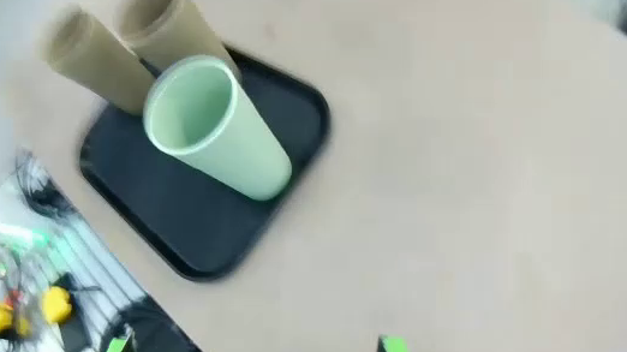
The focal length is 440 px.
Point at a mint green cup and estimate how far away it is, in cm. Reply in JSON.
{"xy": [202, 120], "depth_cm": 41.9}
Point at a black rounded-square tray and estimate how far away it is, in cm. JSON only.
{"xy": [202, 225], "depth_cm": 50.8}
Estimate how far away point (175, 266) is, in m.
0.495
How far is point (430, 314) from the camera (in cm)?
38.2
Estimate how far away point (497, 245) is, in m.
0.368
